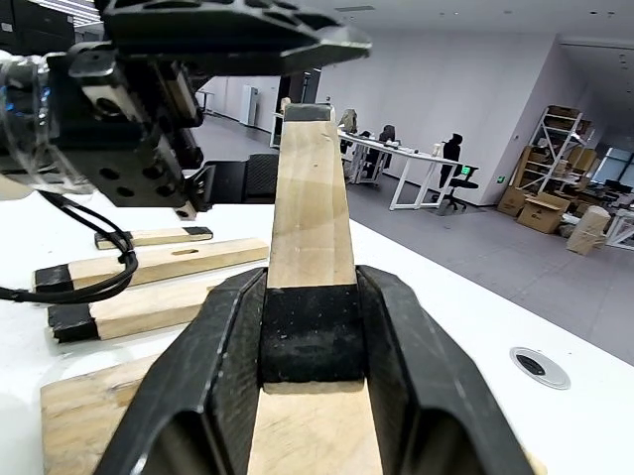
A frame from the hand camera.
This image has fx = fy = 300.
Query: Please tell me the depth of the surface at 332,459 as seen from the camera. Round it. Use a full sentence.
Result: The distance between the lens and the surface at 332,459 is 6 in.
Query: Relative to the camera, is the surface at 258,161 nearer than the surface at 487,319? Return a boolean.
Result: true
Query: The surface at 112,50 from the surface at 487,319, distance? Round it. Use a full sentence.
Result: A straight line from the surface at 112,50 to the surface at 487,319 would be 17 in long.
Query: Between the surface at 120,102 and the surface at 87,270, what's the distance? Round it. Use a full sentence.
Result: The vector from the surface at 120,102 to the surface at 87,270 has a length of 9 in.
